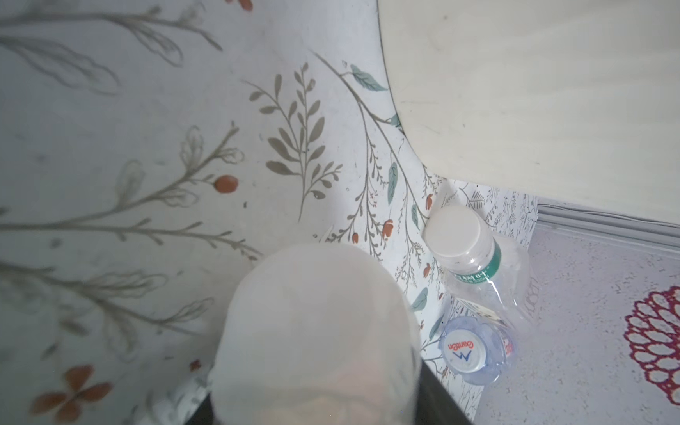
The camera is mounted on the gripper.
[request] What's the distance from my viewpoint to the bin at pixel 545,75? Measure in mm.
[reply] 91 millimeters
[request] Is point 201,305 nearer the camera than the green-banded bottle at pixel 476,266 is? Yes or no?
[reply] yes
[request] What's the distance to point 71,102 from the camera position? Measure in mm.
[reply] 57 millimeters
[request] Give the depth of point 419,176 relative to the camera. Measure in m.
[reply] 0.182 meters
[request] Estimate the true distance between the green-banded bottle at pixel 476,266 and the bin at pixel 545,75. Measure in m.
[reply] 0.124 meters
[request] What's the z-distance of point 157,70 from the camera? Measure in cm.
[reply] 6.8 centimeters
